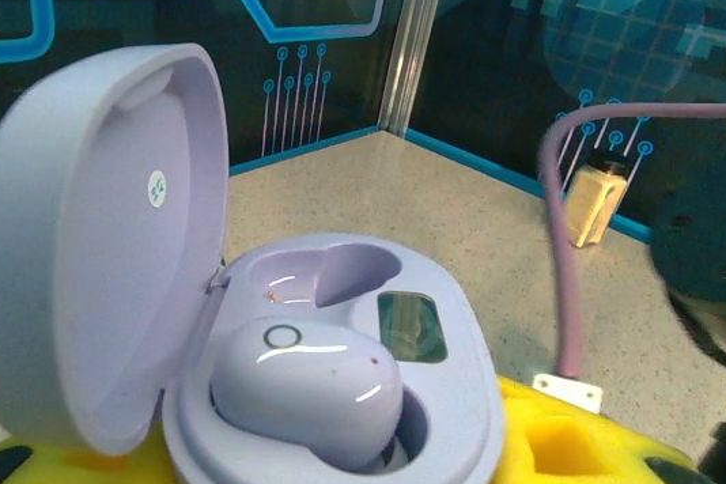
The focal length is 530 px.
Prompt: From the camera's view, which side of the seated earbud at (317, 386) should I push, left or right, to slide it toward the lid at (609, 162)?
Response: left

Prompt: Assuming the lid and the seated earbud at (317, 386) were identical in real size, which would cover more pixels, the seated earbud at (317, 386) or the lid?
Response: the seated earbud

Prompt: After releasing the lid, which way in the camera image should the wrist move to get to the seated earbud at (317, 386), left or right?
Response: left

Prompt: If the photo were a map with north at the top, would the seated earbud at (317, 386) be south of the lid?
Response: yes

Prompt: To hide the part of the charging case at (99, 298), which half of the photo should you cover, the left or right?
Response: left

